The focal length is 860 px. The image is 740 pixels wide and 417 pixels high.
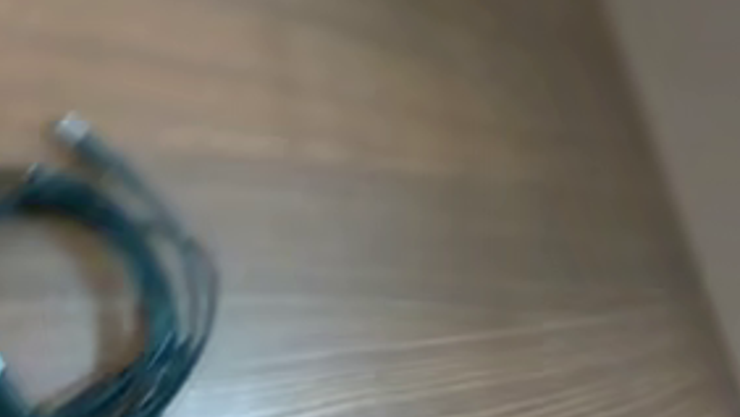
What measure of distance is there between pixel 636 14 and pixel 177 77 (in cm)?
69.9

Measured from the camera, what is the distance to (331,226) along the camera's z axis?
20.70 inches

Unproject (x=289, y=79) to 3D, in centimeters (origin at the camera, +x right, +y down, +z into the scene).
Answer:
(-5.2, -8.1, 54.4)

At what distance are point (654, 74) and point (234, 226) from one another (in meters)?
0.69

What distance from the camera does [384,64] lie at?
635 mm

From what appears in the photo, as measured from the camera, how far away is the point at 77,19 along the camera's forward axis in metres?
0.43

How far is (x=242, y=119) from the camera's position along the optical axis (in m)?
0.50

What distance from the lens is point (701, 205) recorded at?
0.98m

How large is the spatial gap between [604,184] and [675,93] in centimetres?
20.7

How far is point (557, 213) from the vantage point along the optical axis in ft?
2.49

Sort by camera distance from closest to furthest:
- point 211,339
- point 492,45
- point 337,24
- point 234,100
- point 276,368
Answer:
point 211,339, point 276,368, point 234,100, point 337,24, point 492,45

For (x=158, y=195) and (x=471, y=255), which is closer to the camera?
(x=158, y=195)

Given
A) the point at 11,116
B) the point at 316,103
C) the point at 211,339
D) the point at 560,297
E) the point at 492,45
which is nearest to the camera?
the point at 11,116

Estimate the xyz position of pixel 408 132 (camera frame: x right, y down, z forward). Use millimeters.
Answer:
(24, -54, 627)

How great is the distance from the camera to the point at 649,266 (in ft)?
2.84

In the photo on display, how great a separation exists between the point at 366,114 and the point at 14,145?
27.6cm

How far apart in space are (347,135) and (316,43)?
0.219 ft

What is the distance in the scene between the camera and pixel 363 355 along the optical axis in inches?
19.95

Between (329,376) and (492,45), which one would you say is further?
(492,45)

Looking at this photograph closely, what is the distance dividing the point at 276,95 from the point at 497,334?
236mm

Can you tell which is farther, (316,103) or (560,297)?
(560,297)

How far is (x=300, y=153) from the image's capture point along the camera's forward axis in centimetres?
52.6

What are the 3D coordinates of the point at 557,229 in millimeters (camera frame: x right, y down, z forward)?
(151, 19, 748)
